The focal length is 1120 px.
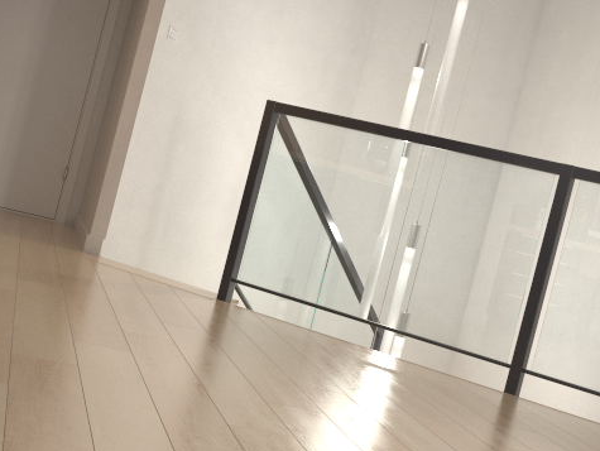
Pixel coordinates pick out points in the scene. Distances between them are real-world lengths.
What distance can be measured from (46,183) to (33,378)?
4.91 m

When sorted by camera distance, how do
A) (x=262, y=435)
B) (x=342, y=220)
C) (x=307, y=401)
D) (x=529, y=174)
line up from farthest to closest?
(x=342, y=220), (x=529, y=174), (x=307, y=401), (x=262, y=435)

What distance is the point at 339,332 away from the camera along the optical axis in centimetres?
658

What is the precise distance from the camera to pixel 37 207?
7.59m

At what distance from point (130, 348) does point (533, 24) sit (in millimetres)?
5551

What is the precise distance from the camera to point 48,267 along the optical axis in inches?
202

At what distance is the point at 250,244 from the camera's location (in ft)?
17.9

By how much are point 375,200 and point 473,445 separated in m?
1.94

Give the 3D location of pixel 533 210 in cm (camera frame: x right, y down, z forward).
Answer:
(100, -7, 474)

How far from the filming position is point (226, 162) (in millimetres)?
6897

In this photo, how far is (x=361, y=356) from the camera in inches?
186

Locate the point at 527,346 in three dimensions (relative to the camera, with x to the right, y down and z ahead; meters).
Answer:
(0.96, 0.51, 4.67)

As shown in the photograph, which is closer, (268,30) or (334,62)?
(268,30)

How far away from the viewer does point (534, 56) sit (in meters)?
8.20

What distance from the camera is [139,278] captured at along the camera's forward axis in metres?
5.56

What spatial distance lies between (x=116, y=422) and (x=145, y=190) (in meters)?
3.80

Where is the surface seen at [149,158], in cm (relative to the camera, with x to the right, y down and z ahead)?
(-83, -37, 628)

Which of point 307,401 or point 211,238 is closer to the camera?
point 307,401

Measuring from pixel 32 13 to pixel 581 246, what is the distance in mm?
4347

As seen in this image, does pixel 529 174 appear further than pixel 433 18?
No

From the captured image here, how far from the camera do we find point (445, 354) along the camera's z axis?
8366 millimetres

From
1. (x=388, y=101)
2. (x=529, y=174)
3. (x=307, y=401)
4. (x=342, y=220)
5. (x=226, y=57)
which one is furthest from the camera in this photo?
(x=388, y=101)

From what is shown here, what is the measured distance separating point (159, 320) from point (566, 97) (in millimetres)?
4153
